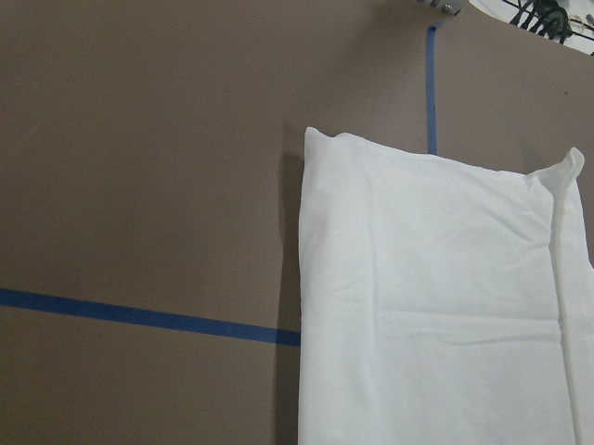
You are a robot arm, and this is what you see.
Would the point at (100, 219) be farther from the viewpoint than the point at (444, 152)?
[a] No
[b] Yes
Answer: [a] No
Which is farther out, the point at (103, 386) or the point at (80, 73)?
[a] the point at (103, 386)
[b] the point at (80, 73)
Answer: [b] the point at (80, 73)
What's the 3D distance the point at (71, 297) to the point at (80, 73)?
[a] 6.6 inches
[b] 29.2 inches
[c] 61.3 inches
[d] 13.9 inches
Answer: [a] 6.6 inches
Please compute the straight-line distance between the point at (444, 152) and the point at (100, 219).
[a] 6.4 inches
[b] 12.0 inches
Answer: [b] 12.0 inches
